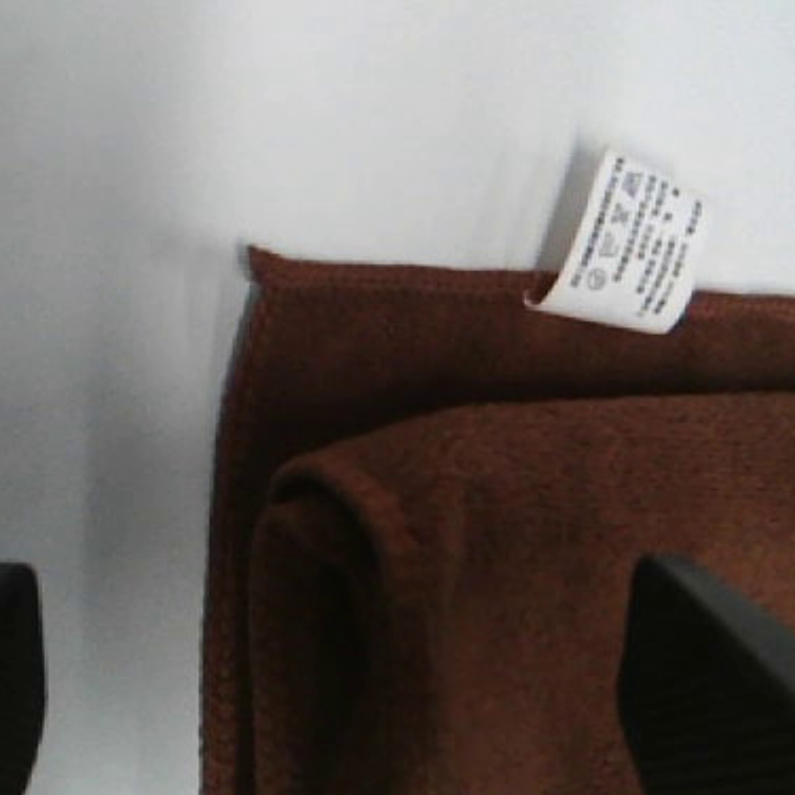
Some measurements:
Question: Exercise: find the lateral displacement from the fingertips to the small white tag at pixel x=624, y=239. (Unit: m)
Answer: It comes to 0.053 metres right.

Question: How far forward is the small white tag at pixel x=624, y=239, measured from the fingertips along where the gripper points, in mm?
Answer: Approx. 77 millimetres.

